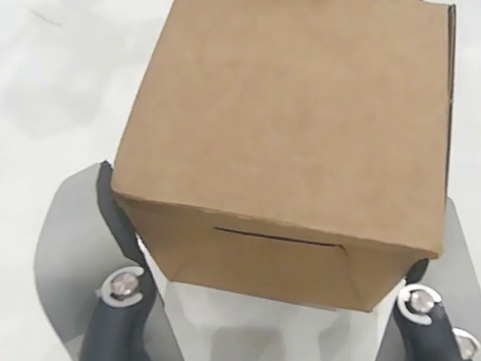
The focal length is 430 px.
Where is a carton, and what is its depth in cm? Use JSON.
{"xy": [291, 106], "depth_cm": 10.5}
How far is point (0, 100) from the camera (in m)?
0.190
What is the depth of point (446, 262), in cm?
9.7
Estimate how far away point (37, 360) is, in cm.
14.6
